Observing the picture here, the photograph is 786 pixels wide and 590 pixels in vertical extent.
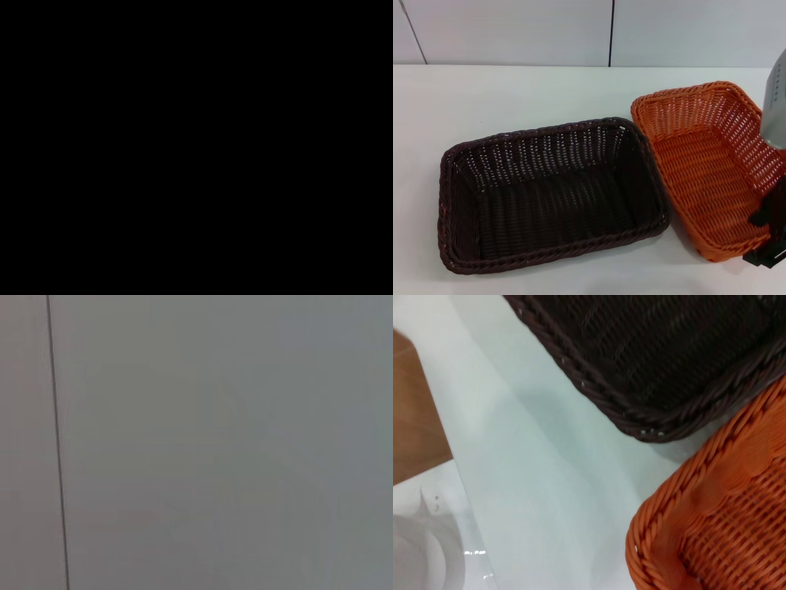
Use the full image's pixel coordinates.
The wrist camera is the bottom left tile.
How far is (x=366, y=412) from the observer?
504 mm

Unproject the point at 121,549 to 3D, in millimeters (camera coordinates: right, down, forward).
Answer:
(-72, 103, 584)

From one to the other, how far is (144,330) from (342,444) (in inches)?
8.04

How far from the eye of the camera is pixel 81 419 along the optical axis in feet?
1.925

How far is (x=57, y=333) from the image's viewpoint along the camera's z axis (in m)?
0.582

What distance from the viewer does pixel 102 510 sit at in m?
0.587

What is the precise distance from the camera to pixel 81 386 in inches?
22.99

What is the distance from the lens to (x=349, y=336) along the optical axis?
50.3 centimetres

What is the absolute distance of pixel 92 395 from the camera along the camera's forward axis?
0.582 m

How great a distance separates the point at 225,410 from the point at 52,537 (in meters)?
0.219

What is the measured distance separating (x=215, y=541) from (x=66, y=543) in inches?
6.03

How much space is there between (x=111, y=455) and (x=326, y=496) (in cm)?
20.2

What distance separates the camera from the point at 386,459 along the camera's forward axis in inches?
19.78

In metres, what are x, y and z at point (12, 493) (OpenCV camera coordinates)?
(-0.189, 0.053, 0.614)

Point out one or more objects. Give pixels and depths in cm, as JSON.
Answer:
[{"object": "plain pale wall panel", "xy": [230, 420], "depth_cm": 54.2}]
